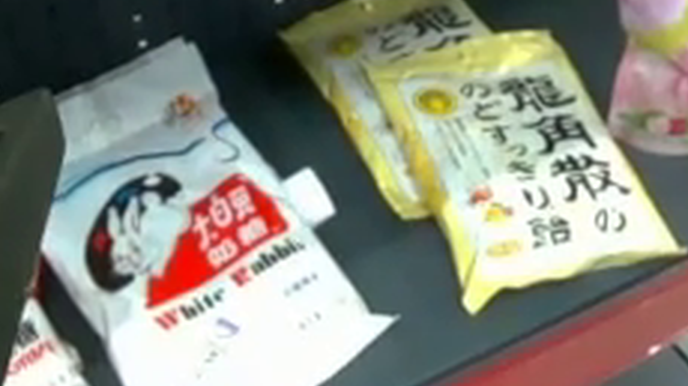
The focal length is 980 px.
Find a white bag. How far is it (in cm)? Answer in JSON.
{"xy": [204, 279], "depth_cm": 49.3}
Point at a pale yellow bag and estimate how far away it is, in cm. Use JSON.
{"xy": [516, 160], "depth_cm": 56.8}
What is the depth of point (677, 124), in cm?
59.3
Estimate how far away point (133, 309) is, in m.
0.48
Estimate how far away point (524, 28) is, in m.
0.69
